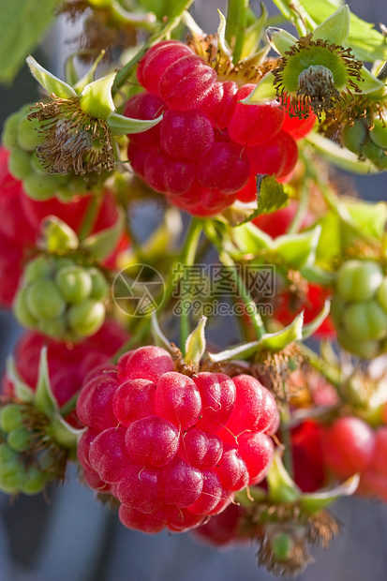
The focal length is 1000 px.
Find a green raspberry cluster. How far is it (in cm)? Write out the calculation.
Location: (61, 298)
Endpoints: (19, 287), (104, 309)
Span in pixels = sqrt((104 - 19)^2 + (309 - 287)^2) = 88 px
Physical span ≈ 1.1 cm
Depth = focal length * physical span / span in pixels = 1000 * 1.1 / 88 = 12.5 cm
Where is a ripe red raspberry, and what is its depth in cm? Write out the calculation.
Location: (172, 439)
Endpoints: (84, 432), (272, 447)
Span in pixels = sqrt((272 - 84)^2 + (447 - 432)^2) = 189 px
Physical span ≈ 1.9 cm
Depth = focal length * physical span / span in pixels = 1000 * 1.9 / 189 = 10.1 cm
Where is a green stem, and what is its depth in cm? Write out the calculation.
Location: (186, 263)
Endpoints: (183, 354), (193, 218)
Span in pixels = sqrt((193 - 183)^2 + (354 - 218)^2) = 136 px
Physical span ≈ 1.7 cm
Depth = focal length * physical span / span in pixels = 1000 * 1.7 / 136 = 12.5 cm
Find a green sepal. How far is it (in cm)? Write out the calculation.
Location: (263, 343)
Endpoints: (213, 361), (302, 328)
Span in pixels = sqrt((302 - 213)^2 + (361 - 328)^2) = 95 px
Physical span ≈ 1.1 cm
Depth = focal length * physical span / span in pixels = 1000 * 1.1 / 95 = 11.6 cm
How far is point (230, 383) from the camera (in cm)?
10.3
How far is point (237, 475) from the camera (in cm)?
10.1
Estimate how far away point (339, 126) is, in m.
0.106
